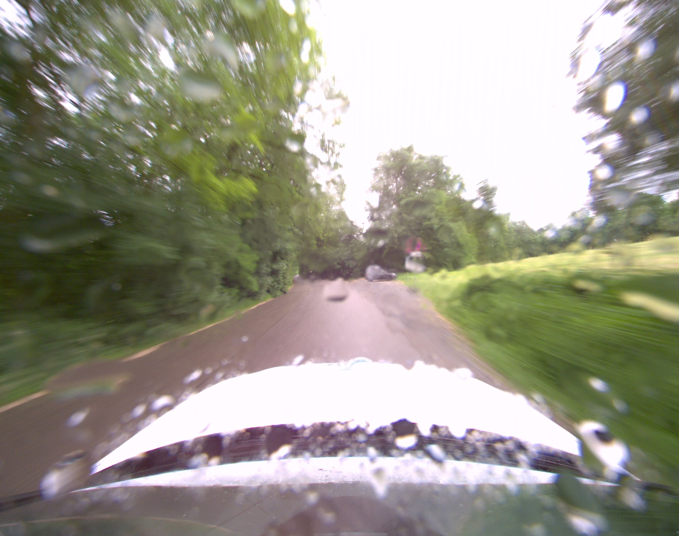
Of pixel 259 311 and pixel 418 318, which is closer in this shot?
pixel 418 318

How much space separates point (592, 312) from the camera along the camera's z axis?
14.2ft

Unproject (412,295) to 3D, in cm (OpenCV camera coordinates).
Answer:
(363, 151, 1355)

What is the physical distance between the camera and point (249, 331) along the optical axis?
6768 mm

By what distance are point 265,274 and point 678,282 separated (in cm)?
1633

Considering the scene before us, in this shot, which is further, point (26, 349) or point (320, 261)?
point (320, 261)

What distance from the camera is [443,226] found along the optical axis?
35420 mm

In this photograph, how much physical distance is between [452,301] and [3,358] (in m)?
10.4

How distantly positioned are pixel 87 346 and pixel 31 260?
181 centimetres

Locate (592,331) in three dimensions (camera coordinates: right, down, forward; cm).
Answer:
(336, 87, 344)

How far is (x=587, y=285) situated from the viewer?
650cm

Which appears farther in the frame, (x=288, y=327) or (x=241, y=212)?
(x=241, y=212)

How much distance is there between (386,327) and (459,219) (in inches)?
211

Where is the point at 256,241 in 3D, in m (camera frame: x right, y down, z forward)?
(-5.31, -1.48, 15.42)

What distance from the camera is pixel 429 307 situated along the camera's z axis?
9.31 meters

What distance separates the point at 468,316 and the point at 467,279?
2723 mm

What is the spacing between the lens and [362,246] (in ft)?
142

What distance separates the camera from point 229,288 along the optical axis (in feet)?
39.7

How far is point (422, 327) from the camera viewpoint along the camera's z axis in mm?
6533

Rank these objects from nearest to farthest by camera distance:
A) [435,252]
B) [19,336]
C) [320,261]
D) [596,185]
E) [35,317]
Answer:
[19,336] → [35,317] → [596,185] → [435,252] → [320,261]

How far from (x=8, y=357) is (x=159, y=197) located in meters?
3.79

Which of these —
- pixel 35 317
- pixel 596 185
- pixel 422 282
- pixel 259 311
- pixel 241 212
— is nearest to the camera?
pixel 35 317

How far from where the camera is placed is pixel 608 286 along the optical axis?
6.23m
